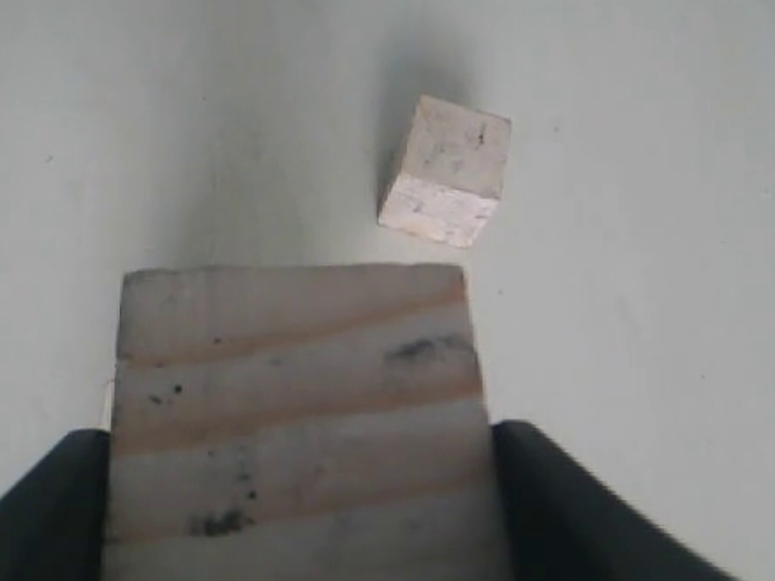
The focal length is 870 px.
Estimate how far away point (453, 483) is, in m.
0.106
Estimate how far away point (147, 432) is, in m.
0.108
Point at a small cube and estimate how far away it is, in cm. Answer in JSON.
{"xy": [442, 194], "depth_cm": 33.0}
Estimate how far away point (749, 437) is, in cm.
33.6
